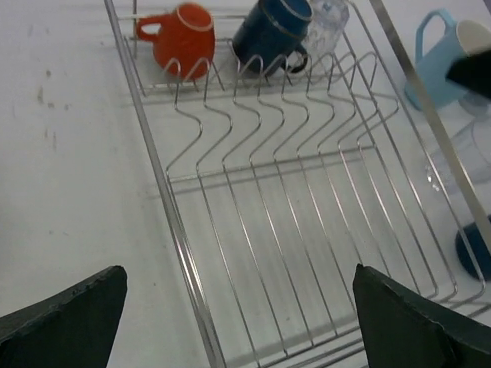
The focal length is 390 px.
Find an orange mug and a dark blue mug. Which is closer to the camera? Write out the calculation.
Orange mug: at (185, 37), depth ~ 38.1 cm
Dark blue mug: at (261, 37), depth ~ 42.0 cm
Comparison: 38.1 < 42.0
Closer: orange mug
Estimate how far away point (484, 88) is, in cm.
22.7
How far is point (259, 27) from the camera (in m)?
0.41
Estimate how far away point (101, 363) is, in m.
0.13
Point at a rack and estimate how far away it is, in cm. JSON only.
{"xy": [292, 182], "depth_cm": 45.7}
